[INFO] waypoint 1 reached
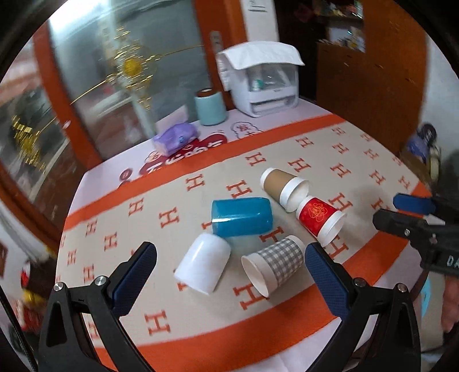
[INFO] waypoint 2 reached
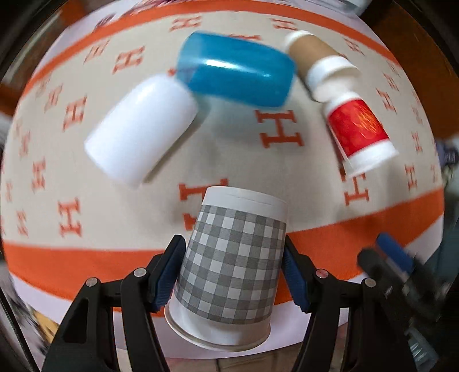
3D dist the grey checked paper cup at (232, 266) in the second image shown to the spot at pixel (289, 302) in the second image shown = 13 centimeters
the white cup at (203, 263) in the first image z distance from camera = 24 centimeters
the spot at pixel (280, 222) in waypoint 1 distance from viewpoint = 33 centimeters
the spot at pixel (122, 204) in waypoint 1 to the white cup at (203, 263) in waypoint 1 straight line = 33 centimeters
